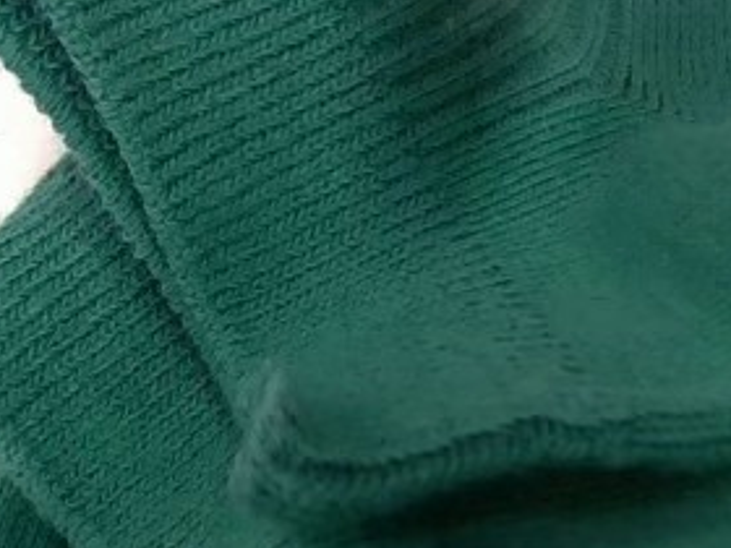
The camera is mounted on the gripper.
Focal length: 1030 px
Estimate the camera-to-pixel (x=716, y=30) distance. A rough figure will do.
Roughly 108 millimetres.

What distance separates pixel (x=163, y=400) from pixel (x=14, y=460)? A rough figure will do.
Looks like 11 millimetres.

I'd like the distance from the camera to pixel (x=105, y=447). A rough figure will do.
76 millimetres, roughly.

